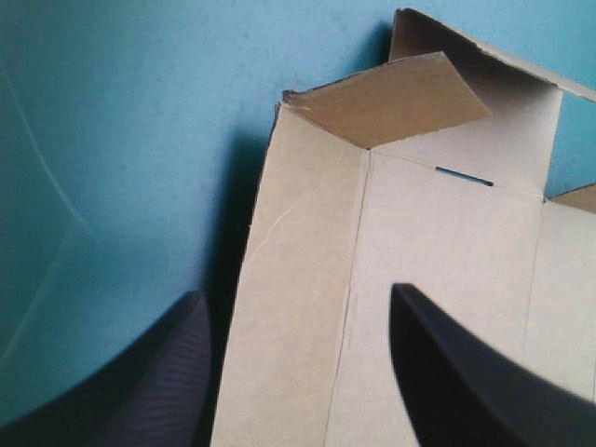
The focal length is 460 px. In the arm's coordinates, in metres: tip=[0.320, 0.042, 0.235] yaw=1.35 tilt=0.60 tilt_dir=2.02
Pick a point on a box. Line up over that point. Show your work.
Box: pixel (439, 241)
Going straight down, the gripper lands at: (160, 256)
Gap right in the picture ≈ 0.214 m
Gap up in the picture ≈ -0.006 m (measured parallel to the ground, though from here the point appears above the landing spot)
Picture right, in the arm's axes = (cos(yaw), sin(yaw)) = (cos(1.35), sin(1.35)) = (0.219, 0.976)
Picture up, in the arm's axes = (-sin(yaw), cos(yaw)) = (-0.976, 0.219)
Move = gap right * picture right + gap up * picture up = 0.214 * (0.219, 0.976) + (-0.006) * (-0.976, 0.219) = (0.053, 0.208) m
New position = tip + move = (0.320, 0.042) + (0.053, 0.208) = (0.373, 0.250) m
Distance to move = sqrt(0.053^2 + 0.208^2) = 0.215 m
Lined up to begin with (within 0.02 m)? 0.215 >= 0.02, so no
